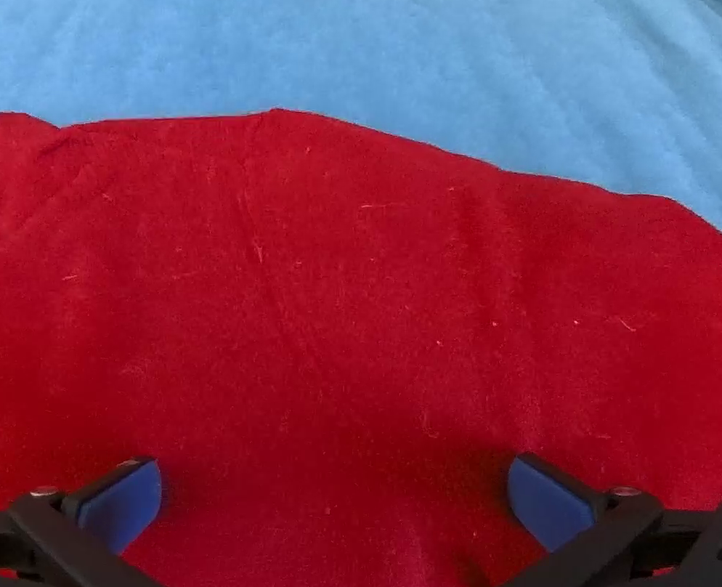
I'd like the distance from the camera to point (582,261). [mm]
155 mm
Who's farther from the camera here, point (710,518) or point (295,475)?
point (295,475)
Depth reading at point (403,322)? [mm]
146 mm
